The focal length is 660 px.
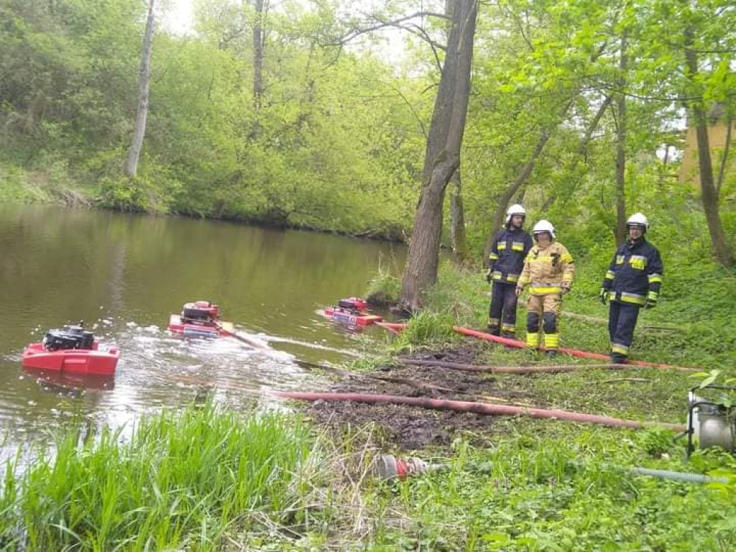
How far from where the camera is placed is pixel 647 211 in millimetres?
18547

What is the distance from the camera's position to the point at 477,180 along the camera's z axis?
2206cm

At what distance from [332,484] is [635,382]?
4.96 m

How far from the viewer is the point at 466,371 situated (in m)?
8.15

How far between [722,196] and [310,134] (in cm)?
2307

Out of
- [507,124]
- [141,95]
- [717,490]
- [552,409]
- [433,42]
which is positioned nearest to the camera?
[717,490]

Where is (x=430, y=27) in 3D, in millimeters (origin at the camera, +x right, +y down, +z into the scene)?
(1545, -6171, 16500)

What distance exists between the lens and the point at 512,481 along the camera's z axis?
4.08 metres

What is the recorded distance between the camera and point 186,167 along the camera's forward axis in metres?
33.8

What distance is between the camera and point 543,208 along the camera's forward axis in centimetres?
2230

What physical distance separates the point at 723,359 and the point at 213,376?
6.67 meters

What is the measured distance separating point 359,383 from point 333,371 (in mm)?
827

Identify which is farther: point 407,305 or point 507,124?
point 507,124

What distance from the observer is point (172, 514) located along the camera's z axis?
130 inches

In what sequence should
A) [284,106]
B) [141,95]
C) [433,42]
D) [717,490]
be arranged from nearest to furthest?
1. [717,490]
2. [433,42]
3. [141,95]
4. [284,106]

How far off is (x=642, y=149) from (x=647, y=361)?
8189 mm

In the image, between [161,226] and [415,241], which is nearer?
[415,241]

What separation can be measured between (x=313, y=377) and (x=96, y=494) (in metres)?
4.57

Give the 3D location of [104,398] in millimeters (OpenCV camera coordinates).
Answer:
(-2487, 1157, 6270)

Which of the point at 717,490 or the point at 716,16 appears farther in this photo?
the point at 716,16

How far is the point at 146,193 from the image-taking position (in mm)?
30797

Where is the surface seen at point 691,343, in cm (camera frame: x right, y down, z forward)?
(501, 104, 1029)

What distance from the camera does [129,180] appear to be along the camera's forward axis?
97.3 feet
